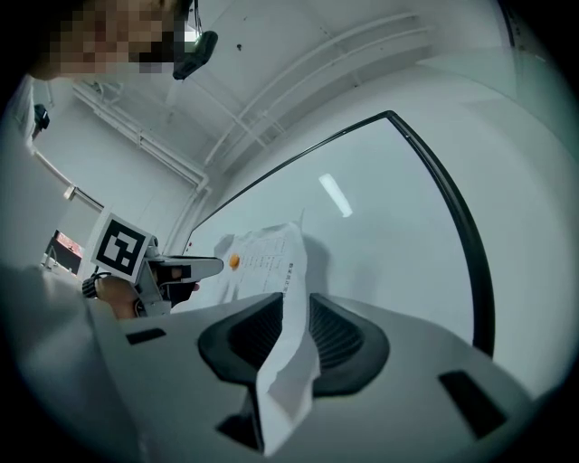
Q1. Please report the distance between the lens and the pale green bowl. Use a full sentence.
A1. This image doesn't seem to have a pale green bowl in it.

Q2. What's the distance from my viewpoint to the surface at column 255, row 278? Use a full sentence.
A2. Seen from the camera, the surface at column 255, row 278 lies at a depth of 0.202 m.

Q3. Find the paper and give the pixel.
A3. column 263, row 258

